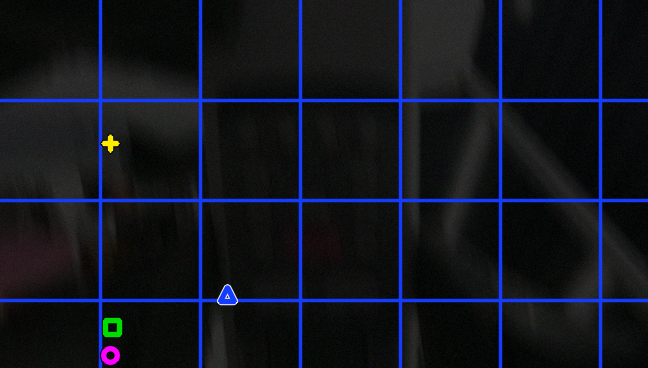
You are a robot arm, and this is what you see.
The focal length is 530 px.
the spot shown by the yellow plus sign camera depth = 47 cm
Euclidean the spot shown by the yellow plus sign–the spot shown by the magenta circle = 43 cm
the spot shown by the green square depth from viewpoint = 7 cm
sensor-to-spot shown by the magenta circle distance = 7 cm
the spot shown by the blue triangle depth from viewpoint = 13 cm
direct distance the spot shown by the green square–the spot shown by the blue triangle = 6 cm
